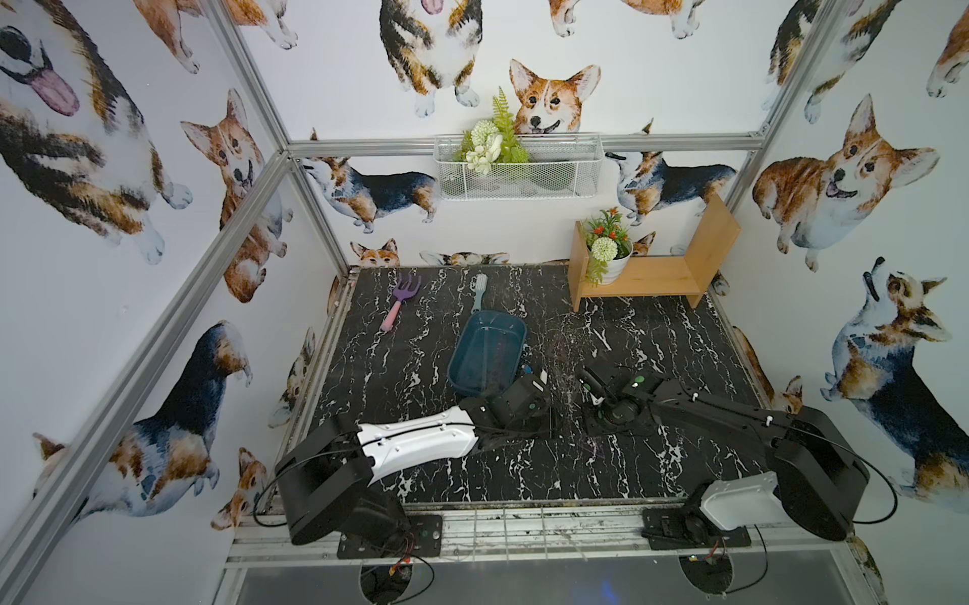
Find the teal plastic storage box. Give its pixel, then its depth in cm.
(487, 351), 102.9 cm
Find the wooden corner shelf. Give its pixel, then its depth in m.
(706, 244), 1.076 m
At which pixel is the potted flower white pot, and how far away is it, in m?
(609, 243), 0.961 m
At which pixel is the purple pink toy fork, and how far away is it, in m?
(402, 293), 1.175 m
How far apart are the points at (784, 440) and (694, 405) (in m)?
0.114
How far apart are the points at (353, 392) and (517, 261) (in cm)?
64.4
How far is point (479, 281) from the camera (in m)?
1.186
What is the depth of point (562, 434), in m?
0.886
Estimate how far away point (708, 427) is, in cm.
52.8
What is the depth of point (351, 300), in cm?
116.5
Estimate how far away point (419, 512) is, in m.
0.786
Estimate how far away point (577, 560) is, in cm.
73.5
